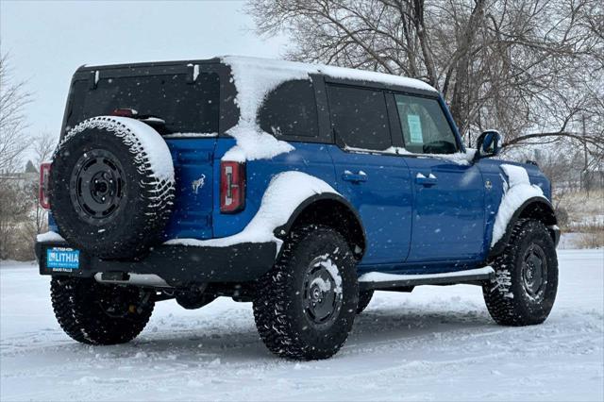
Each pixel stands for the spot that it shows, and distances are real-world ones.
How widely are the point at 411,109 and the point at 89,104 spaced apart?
257 cm

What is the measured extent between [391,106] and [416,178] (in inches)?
24.3

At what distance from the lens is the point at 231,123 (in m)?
6.49

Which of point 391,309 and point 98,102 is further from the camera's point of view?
point 391,309

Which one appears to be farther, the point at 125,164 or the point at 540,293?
the point at 540,293

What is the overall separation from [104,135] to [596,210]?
111ft

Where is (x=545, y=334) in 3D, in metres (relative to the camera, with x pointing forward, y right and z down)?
(8.24, 1.95, 1.07)

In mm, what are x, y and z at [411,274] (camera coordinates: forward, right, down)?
(8062, 860, 572)

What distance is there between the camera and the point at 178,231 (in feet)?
21.3

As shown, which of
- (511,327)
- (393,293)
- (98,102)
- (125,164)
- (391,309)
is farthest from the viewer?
(393,293)

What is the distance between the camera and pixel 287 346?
6.57 m

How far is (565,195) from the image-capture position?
40.2 m

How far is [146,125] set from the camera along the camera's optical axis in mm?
6445

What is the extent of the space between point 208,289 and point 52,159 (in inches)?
52.2

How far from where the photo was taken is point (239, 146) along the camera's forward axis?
639cm

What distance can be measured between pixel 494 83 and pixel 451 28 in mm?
2084

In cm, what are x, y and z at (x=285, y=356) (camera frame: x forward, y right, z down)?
(667, -11, 100)

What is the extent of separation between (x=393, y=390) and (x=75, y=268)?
2.45m

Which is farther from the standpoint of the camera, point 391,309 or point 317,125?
point 391,309

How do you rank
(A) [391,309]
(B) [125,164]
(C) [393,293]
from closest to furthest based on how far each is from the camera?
(B) [125,164]
(A) [391,309]
(C) [393,293]

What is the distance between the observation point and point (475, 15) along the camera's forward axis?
1013 inches

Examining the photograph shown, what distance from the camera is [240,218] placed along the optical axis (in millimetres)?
6363

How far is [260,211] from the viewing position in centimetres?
642
